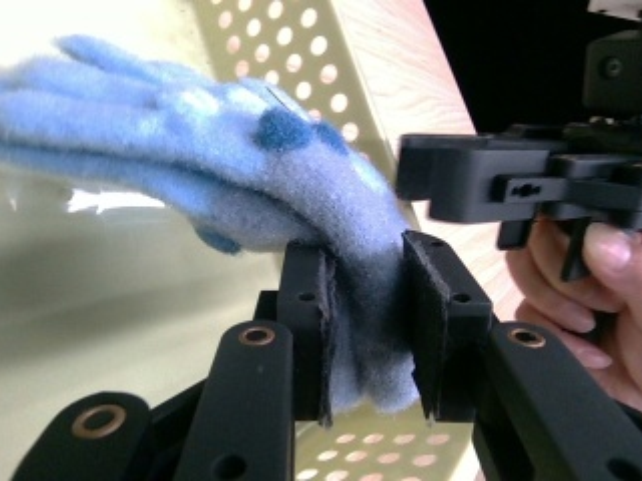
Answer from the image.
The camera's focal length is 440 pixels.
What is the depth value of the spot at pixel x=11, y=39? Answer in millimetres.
That's 165 mm.
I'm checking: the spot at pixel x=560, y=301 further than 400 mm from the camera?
No
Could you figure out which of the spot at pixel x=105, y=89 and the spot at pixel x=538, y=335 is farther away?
That would be the spot at pixel x=105, y=89.
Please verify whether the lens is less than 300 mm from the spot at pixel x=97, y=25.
Yes
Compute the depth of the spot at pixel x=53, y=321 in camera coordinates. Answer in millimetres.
It's 149 mm away.
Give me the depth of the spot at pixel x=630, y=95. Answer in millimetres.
182 mm.
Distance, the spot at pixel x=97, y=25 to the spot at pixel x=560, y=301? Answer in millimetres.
About 250 mm, straight-line.
